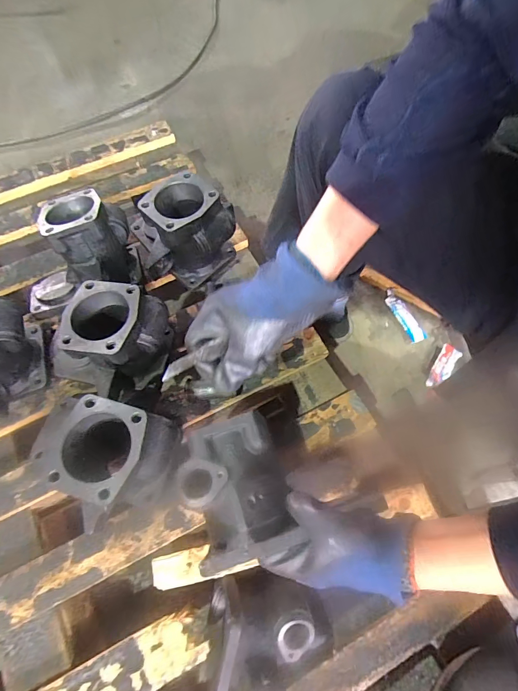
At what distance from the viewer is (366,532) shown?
0.315 m

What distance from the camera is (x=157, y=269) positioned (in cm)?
58.5

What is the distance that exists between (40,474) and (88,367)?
15.6 cm

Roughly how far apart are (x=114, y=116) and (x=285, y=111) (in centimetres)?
46.6

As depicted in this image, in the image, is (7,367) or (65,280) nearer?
(7,367)

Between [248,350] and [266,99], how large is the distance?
1042 mm

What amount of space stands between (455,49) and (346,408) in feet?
1.345

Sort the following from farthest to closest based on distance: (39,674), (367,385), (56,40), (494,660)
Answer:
(56,40) → (367,385) → (39,674) → (494,660)

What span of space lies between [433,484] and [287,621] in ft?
1.116

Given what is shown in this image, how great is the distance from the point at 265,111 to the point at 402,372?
0.819 metres

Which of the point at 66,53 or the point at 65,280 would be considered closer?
the point at 65,280

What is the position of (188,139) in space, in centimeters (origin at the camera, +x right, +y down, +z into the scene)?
(-18.5, -54.2, 94.6)

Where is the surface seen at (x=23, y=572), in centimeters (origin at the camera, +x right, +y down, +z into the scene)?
(-29.2, 28.2, 44.8)

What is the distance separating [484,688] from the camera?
366mm

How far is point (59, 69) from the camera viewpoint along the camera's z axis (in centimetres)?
107.3

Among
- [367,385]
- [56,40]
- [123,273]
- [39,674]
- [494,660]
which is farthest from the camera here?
[56,40]

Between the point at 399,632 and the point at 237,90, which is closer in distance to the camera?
the point at 399,632

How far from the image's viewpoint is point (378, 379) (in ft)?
2.300

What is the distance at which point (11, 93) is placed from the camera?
3.471 feet

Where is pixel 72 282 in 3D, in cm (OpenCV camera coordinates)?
(-30.6, -10.3, 59.4)

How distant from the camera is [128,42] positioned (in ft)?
3.713

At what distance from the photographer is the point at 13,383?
510 mm

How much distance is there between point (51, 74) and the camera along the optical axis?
41.80 inches
